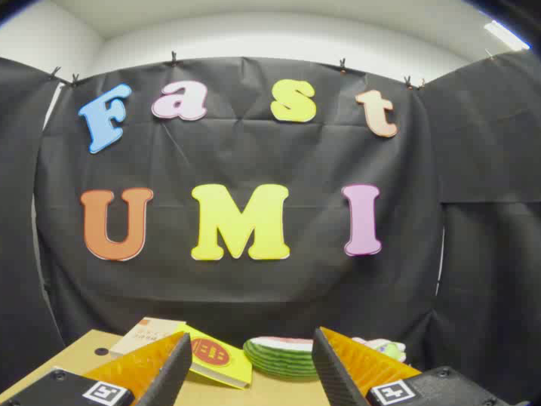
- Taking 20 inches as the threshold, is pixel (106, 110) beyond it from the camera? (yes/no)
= yes
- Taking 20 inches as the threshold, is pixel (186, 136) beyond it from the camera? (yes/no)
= yes
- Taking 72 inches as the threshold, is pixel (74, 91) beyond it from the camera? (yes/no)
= no
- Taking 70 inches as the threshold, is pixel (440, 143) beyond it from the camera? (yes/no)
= no
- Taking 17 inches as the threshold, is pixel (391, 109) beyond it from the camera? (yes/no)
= yes
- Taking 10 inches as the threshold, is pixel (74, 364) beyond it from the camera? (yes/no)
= yes
